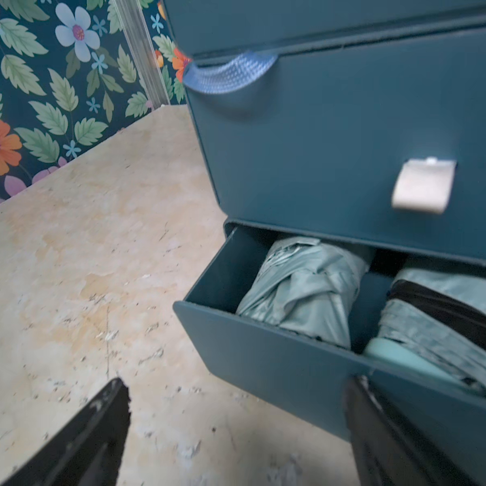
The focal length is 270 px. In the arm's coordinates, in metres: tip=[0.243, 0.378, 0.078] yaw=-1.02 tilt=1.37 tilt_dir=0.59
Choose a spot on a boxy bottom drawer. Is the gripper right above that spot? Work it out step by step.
Boxy bottom drawer: pixel (271, 348)
Where the gripper would land: (258, 459)
Error right in the image ≈ 0.016 m
Error up in the image ≈ 0.020 m
Image right, in the arm's axes = (cos(yaw), sin(yaw)) = (cos(-1.02), sin(-1.02)) = (0.523, -0.852)
Image up, in the arm's axes = (-sin(yaw), cos(yaw)) = (0.852, 0.523)
Move = error right × image right + error up × image up = 0.016 × (0.523, -0.852) + 0.020 × (0.852, 0.523) = (0.025, -0.003) m
New position = tip + move = (0.243, 0.378) + (0.025, -0.003) = (0.268, 0.375) m
Distance to move = √(0.025² + (-0.003)²) = 0.025 m
Lined up (within 0.02 m)? 0.025 ≥ 0.02, so no
